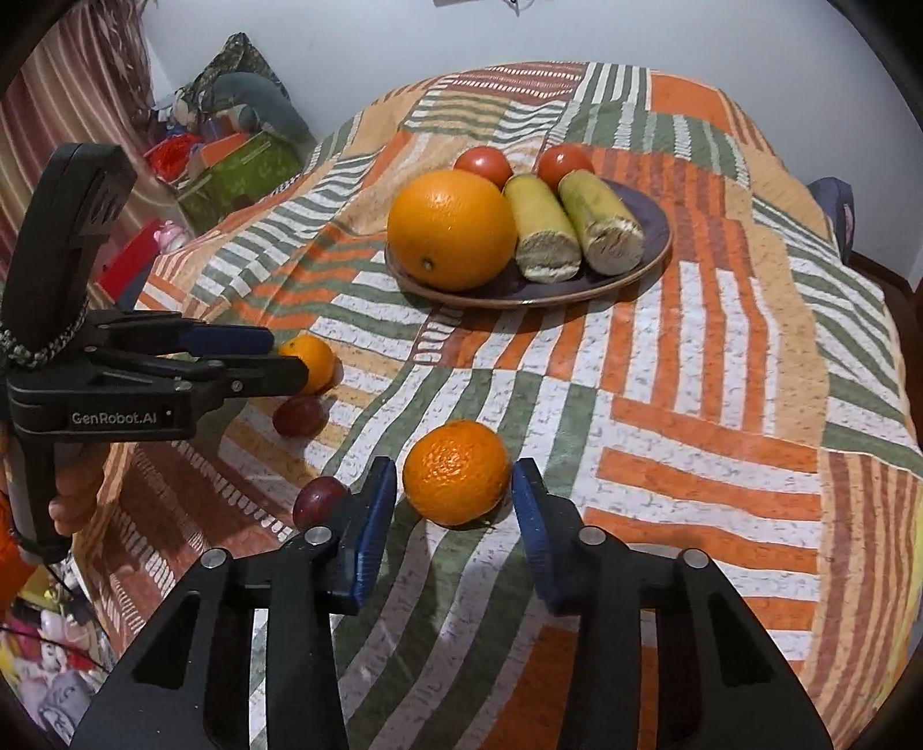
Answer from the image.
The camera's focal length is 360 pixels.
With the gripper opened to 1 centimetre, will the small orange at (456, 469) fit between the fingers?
No.
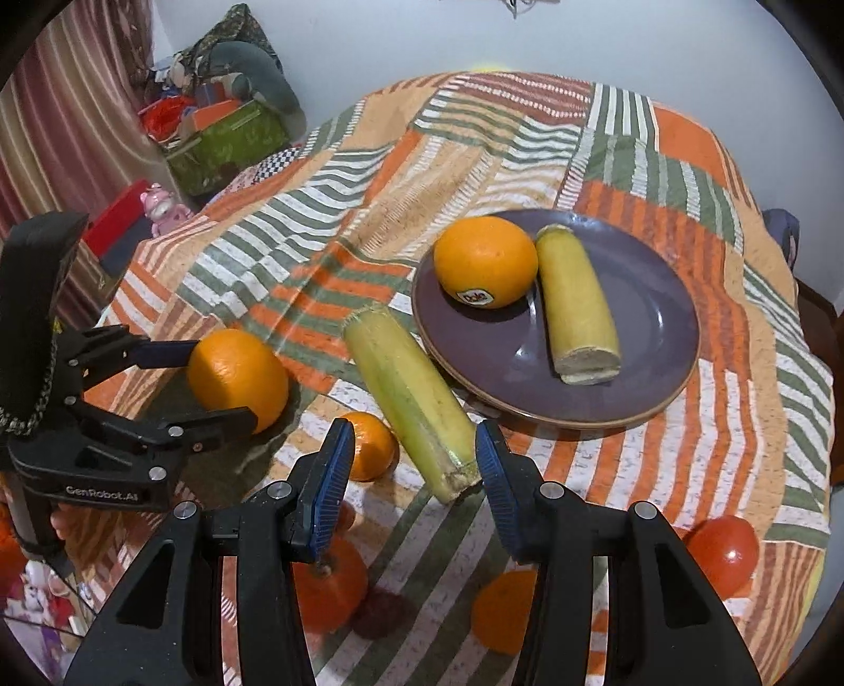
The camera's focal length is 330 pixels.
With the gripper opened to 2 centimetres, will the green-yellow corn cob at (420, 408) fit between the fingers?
No.
